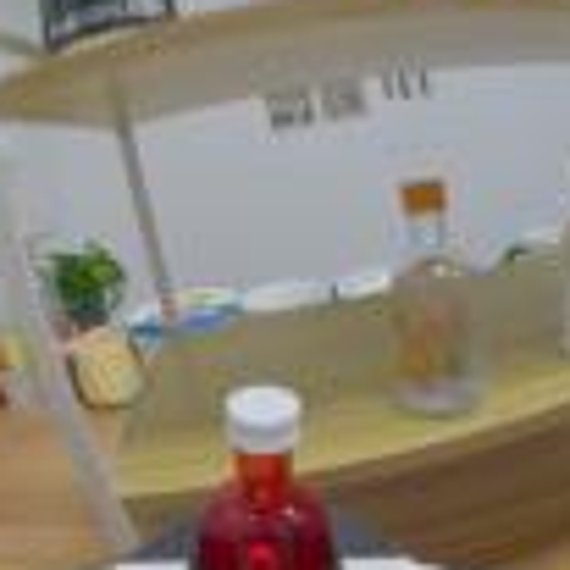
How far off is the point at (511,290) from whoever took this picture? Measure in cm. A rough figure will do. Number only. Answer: 31
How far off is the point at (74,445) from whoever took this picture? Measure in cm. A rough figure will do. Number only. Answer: 17
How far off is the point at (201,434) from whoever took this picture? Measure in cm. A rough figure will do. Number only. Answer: 22
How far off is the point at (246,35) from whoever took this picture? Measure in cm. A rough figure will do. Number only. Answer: 14
